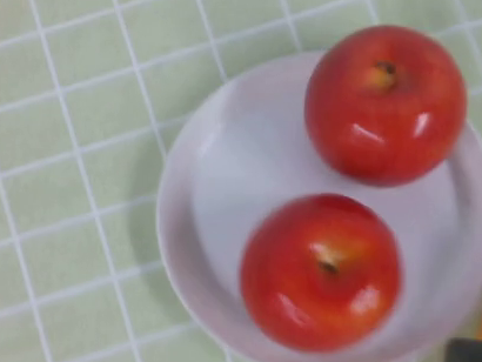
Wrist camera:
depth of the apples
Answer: 13.0 inches
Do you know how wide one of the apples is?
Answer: 3.0 inches
